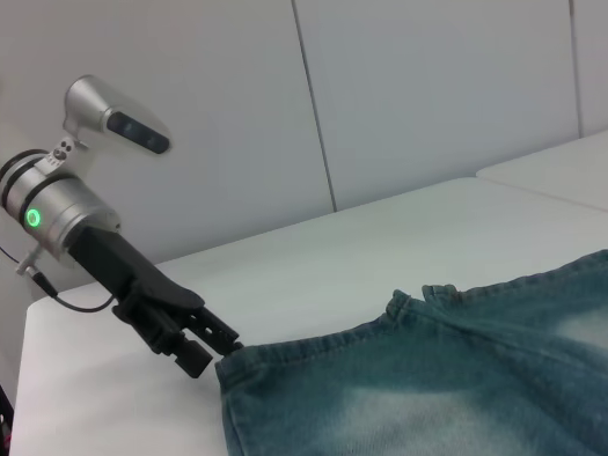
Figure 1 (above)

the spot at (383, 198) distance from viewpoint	39.4 inches.
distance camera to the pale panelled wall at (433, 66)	38.0 inches.
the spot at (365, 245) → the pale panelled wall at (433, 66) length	12.1 inches.
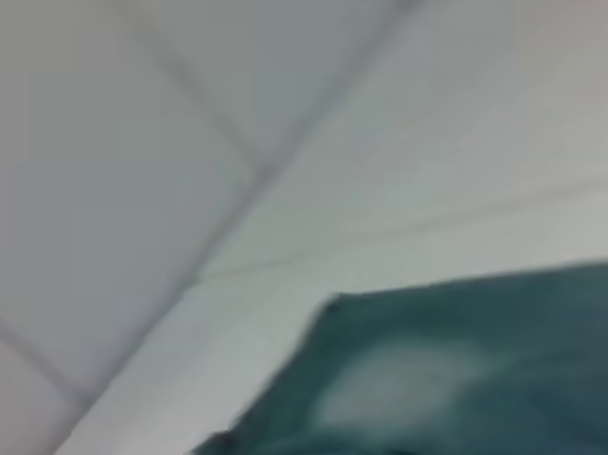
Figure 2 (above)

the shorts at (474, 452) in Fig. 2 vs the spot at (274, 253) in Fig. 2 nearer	The shorts at (474, 452) in Fig. 2.
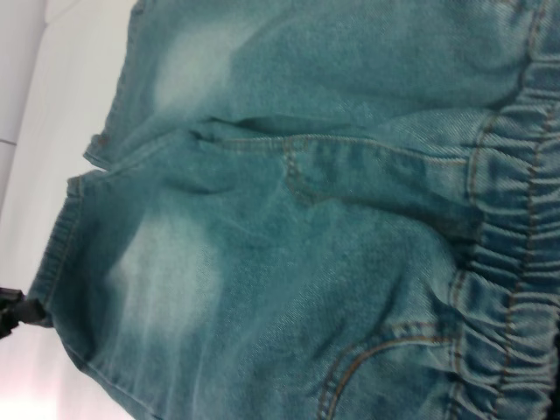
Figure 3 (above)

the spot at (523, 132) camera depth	8.7 inches.
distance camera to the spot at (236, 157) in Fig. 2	45.3 inches.
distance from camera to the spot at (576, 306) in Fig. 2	19.8 inches.
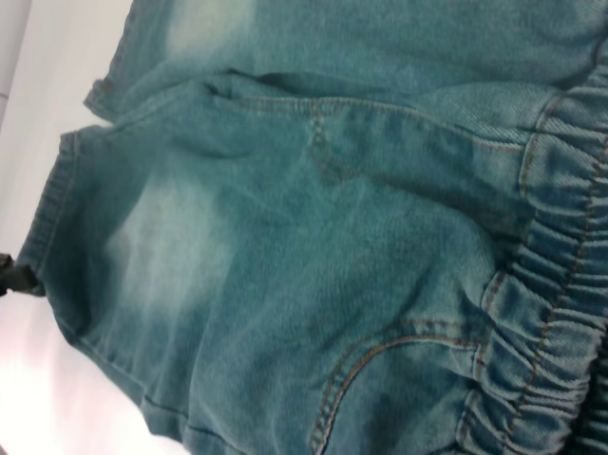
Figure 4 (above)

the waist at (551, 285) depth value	8.1 inches.
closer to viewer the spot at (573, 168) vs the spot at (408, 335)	The spot at (573, 168).
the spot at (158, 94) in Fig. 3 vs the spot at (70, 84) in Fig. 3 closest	The spot at (158, 94) in Fig. 3.
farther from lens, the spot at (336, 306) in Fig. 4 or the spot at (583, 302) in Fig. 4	The spot at (336, 306) in Fig. 4.
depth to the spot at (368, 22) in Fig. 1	36.4 inches.
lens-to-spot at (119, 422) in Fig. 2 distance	36.3 inches.
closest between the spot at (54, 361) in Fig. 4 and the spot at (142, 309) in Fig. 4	The spot at (142, 309) in Fig. 4.
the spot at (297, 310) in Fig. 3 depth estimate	11.8 inches.
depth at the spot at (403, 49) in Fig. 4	10.7 inches.
